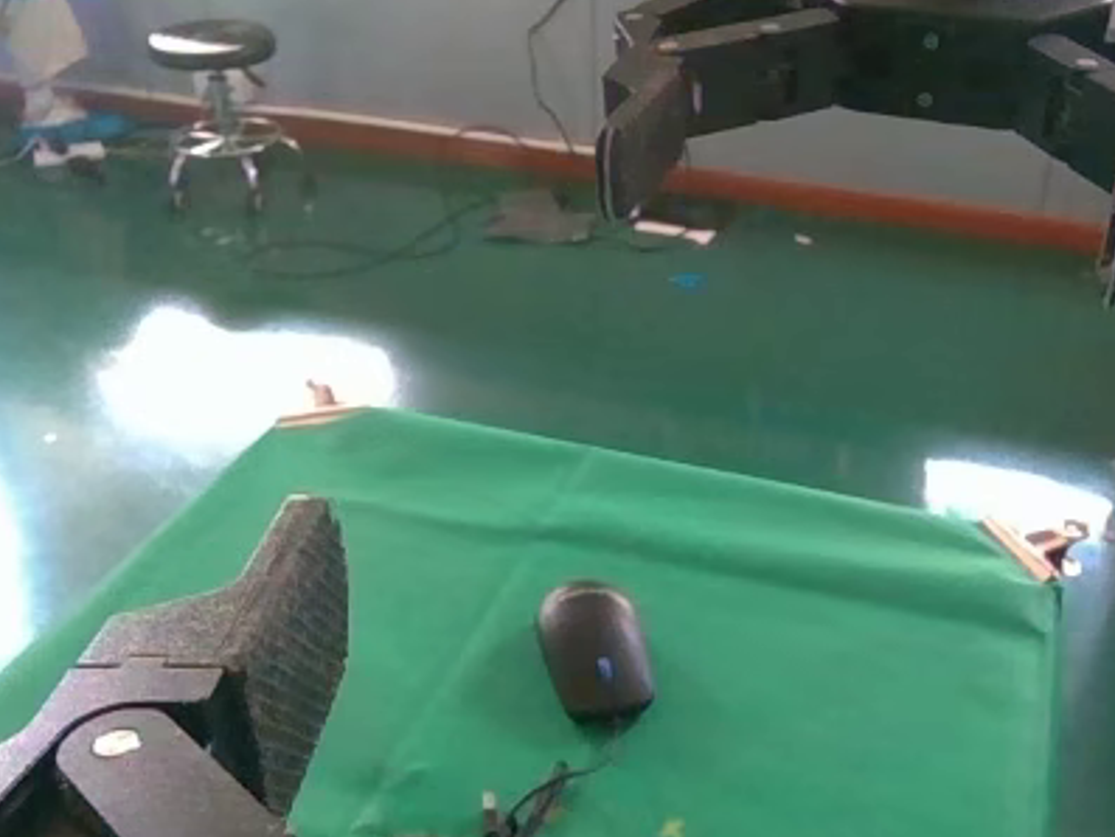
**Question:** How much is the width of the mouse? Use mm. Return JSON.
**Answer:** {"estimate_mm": 60}

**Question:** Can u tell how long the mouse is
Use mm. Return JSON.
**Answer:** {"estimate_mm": 89}

